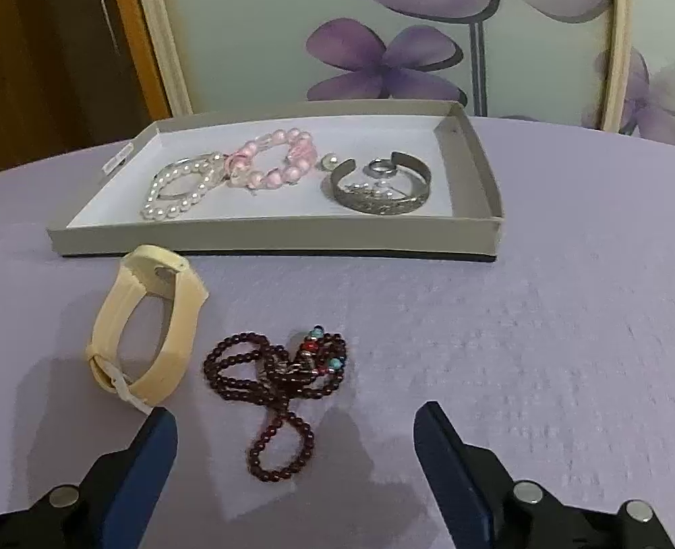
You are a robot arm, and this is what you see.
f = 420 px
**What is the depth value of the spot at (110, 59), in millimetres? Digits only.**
1845

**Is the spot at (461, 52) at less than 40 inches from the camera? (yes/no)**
yes

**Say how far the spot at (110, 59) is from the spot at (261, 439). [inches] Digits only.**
96

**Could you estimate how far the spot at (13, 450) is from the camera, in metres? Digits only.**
0.15

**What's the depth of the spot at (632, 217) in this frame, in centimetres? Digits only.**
25

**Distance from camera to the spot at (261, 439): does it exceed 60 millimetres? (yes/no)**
yes

